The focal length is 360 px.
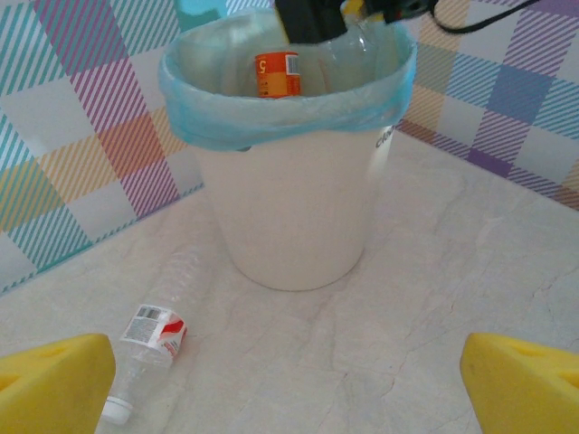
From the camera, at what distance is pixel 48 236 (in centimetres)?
56.2

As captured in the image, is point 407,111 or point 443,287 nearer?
point 443,287

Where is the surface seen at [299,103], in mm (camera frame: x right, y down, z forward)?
(12, -91, 281)

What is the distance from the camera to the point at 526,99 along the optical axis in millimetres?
627

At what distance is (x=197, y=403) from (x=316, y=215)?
25.6 cm

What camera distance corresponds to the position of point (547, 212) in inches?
23.04

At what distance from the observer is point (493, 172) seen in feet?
2.423

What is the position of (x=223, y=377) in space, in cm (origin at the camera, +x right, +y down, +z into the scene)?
(-7.4, 19.2, 42.6)

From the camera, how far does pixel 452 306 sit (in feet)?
1.549

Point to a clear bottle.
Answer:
[149, 339]

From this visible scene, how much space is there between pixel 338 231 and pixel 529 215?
37.7 cm

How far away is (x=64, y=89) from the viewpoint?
0.476m

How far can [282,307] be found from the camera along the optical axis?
0.488m

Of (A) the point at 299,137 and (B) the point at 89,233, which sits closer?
(A) the point at 299,137

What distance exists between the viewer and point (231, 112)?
291 millimetres

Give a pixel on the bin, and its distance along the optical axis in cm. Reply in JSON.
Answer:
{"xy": [289, 217], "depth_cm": 38.3}

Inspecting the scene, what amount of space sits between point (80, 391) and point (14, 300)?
0.576m

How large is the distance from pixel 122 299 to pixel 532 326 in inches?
21.81

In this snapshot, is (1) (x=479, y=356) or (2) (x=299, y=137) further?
(2) (x=299, y=137)
